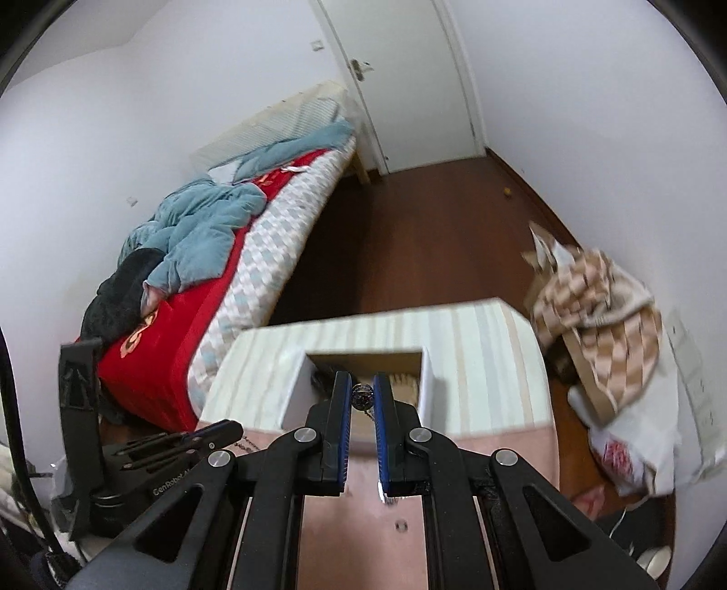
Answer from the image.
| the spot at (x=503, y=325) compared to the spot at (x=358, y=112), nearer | spot at (x=503, y=325) |
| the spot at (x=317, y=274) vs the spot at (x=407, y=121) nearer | spot at (x=317, y=274) |
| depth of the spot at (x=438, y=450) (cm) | 7 |
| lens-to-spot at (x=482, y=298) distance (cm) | 100 |
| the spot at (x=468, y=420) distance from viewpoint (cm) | 32 |
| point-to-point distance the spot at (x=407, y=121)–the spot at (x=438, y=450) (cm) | 232 |
